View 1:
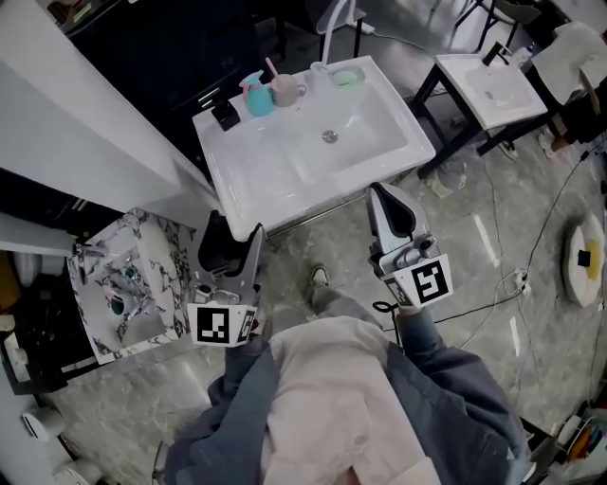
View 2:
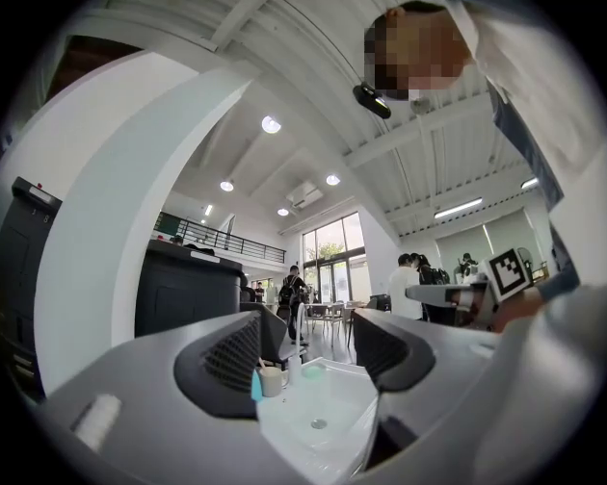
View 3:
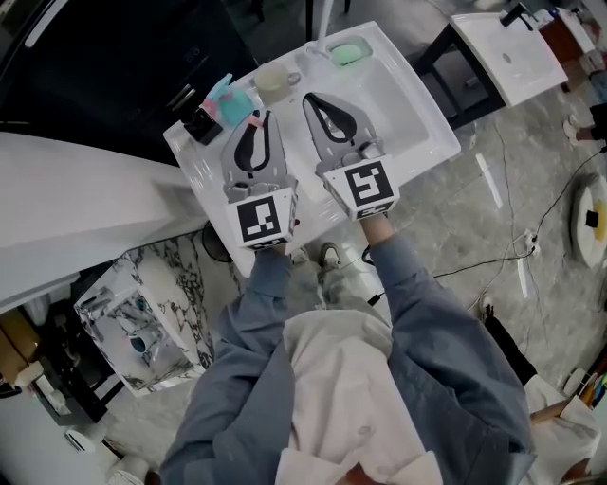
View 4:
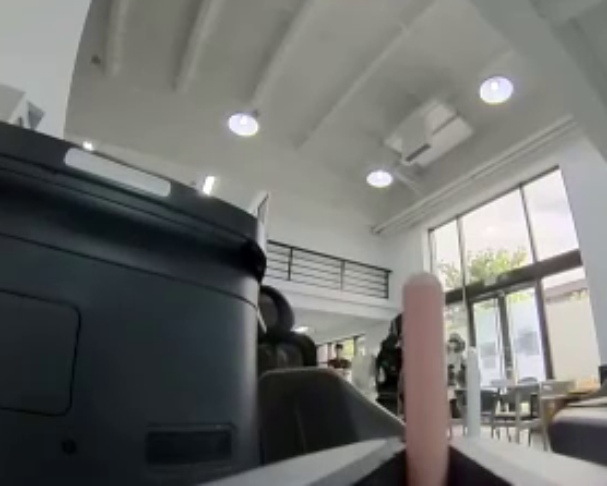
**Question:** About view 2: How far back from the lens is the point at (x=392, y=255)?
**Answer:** 4.48 m.

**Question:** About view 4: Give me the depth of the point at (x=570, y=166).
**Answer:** 4.09 m.

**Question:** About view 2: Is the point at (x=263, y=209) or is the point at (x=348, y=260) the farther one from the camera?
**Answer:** The point at (x=263, y=209).

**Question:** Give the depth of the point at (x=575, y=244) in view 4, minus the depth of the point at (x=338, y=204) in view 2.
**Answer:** -1.98 m.

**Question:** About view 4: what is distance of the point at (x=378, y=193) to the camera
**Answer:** 7.79 m.

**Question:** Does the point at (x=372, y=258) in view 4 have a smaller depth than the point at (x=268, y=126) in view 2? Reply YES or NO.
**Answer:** NO.

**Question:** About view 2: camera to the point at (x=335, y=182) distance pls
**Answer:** 4.97 m.

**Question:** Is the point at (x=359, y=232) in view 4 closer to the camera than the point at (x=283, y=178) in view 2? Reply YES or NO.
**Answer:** NO.

